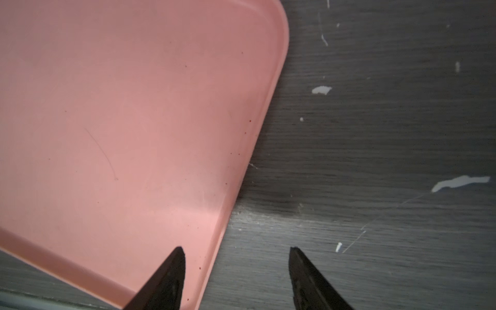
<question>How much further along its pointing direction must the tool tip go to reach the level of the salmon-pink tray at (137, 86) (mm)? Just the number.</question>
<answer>72</answer>
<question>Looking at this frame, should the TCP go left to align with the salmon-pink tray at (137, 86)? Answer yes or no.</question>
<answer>yes</answer>
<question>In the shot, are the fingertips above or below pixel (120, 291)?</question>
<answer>above</answer>
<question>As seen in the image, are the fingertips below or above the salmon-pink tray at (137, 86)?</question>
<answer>below</answer>
